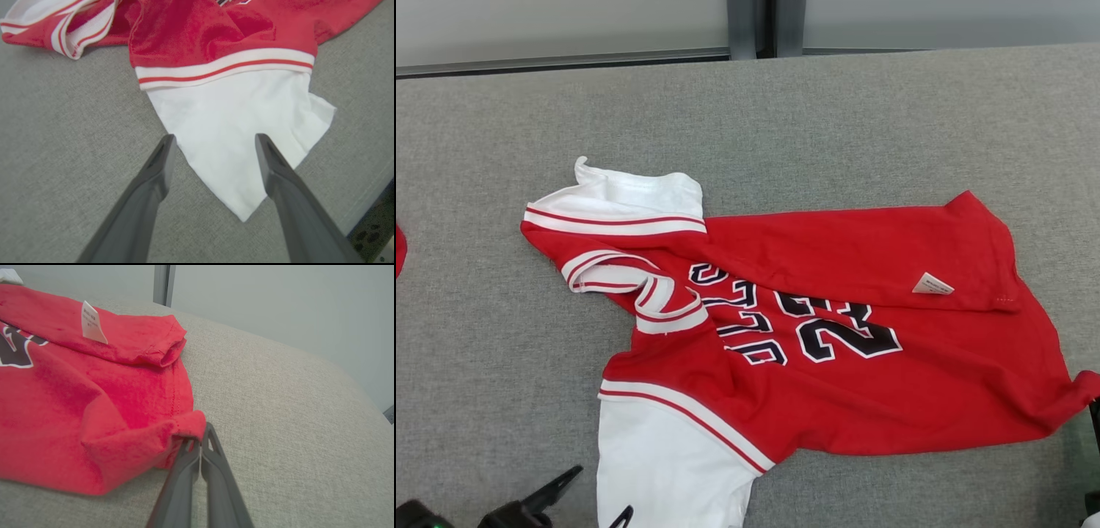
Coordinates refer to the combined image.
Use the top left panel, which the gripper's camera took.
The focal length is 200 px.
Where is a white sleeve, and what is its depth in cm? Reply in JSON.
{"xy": [220, 108], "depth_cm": 16.3}
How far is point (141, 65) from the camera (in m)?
0.161
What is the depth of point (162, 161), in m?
0.084
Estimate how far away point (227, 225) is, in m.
0.144
